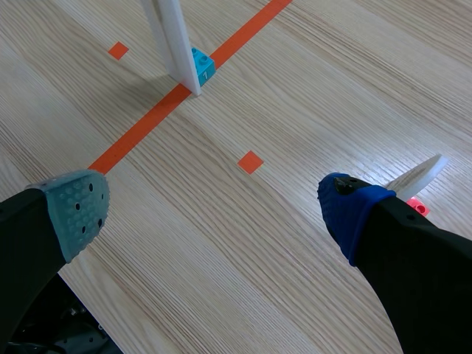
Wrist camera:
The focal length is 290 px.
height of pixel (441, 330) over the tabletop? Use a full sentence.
Relative to the tabletop, the height of pixel (441, 330) is 210 millimeters.
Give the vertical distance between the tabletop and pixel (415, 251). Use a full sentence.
Measured up from the tabletop, pixel (415, 251) is at 208 millimeters.
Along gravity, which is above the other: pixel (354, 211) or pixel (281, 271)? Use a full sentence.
The one that's higher is pixel (354, 211).
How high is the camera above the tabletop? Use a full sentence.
The lens's height over the tabletop is 283 millimeters.
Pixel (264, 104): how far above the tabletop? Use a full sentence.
Pixel (264, 104) is 0 millimeters above the tabletop.
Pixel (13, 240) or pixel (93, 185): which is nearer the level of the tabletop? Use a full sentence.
Of pixel (13, 240) and pixel (93, 185), pixel (93, 185) is lower.
